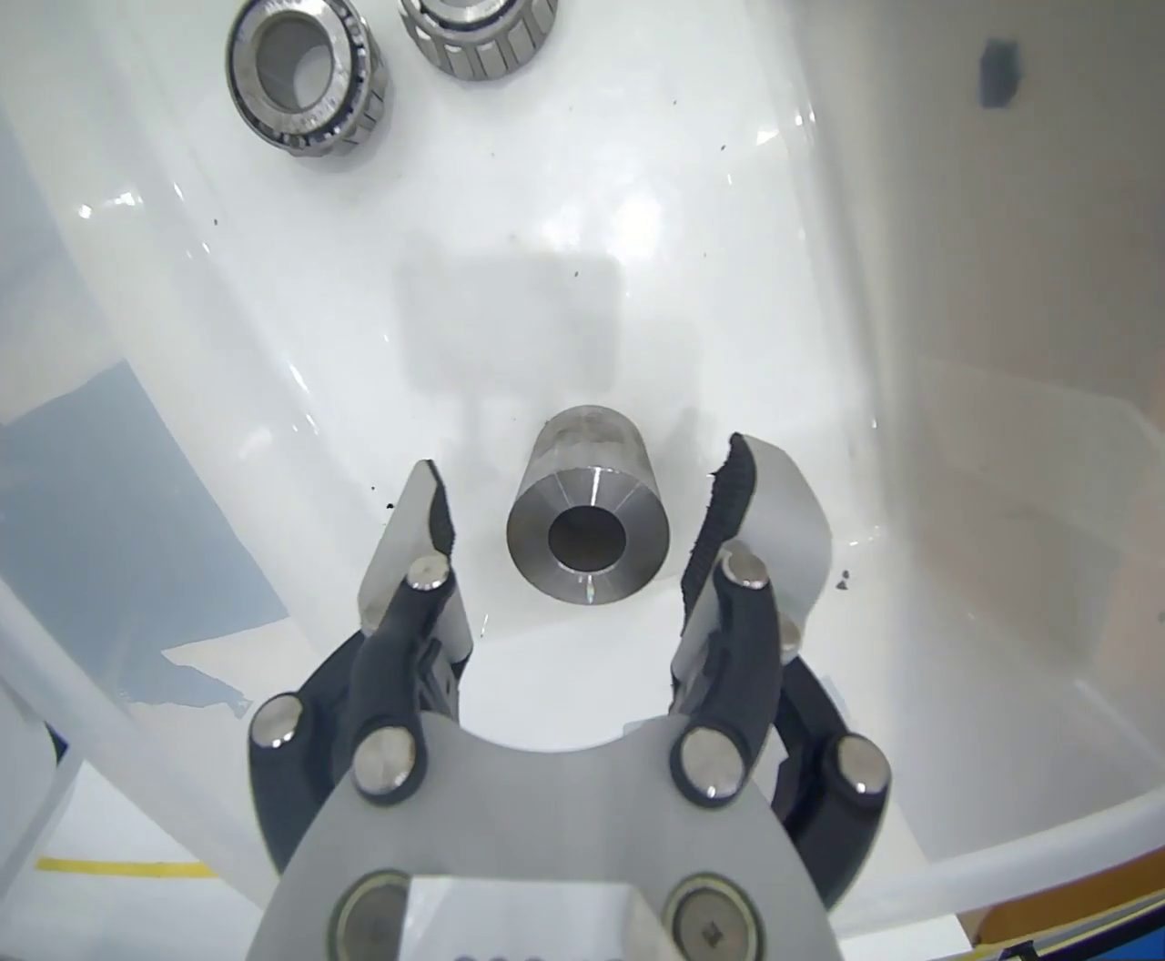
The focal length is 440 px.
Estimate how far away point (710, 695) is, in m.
0.064
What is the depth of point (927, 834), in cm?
19.2
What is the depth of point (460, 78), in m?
0.106
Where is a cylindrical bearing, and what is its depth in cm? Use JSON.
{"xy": [285, 45], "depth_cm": 9.7}
